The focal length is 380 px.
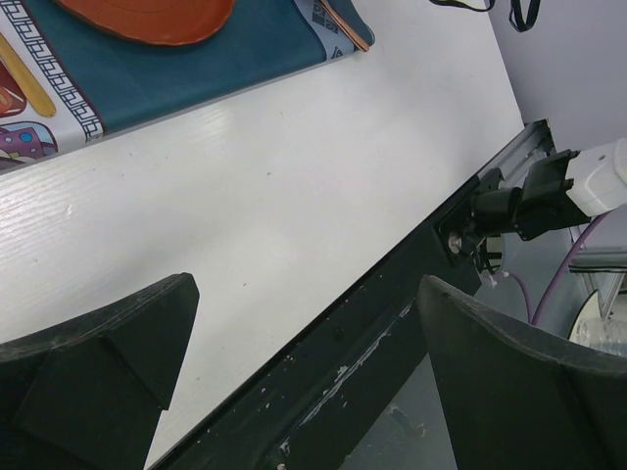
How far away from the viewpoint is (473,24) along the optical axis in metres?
0.605

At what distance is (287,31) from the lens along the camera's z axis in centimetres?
37.1

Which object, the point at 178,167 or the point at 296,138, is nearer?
the point at 178,167

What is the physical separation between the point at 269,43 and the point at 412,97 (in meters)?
0.219

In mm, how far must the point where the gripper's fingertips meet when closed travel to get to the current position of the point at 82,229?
198

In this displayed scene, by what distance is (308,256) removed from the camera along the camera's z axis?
0.380 metres

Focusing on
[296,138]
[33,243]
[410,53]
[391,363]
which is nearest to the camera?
[33,243]

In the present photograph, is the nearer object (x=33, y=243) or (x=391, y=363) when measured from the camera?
(x=33, y=243)

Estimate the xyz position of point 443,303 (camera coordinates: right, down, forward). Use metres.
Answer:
(0.040, 0.020, 0.121)

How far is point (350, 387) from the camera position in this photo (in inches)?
15.66

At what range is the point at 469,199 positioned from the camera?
0.547 meters

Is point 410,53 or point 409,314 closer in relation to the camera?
point 409,314

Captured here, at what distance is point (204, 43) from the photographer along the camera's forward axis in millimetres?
321

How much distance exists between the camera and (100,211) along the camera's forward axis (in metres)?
0.272

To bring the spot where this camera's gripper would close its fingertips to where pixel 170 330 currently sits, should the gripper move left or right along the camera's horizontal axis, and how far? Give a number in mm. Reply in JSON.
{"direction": "left", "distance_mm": 44}

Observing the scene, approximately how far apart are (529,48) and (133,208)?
2.294 ft

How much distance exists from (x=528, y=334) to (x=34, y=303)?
281 mm

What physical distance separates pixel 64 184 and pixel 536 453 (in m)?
0.296

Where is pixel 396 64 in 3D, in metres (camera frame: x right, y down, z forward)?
(0.099, -0.220, 0.481)

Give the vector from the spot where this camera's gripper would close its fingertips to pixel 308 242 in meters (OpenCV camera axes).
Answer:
(-0.005, -0.013, 0.231)

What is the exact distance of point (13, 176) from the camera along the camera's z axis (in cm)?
24.3

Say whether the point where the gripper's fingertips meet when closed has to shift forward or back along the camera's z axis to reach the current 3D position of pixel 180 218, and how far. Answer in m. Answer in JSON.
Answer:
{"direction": "forward", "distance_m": 0.157}

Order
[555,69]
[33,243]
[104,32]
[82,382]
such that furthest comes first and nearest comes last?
1. [555,69]
2. [104,32]
3. [33,243]
4. [82,382]

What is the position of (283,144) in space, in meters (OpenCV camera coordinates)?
(-0.033, -0.091, 0.371)

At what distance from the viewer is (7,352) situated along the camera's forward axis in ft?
0.239

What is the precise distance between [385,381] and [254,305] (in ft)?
0.618

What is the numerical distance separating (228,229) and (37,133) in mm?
148
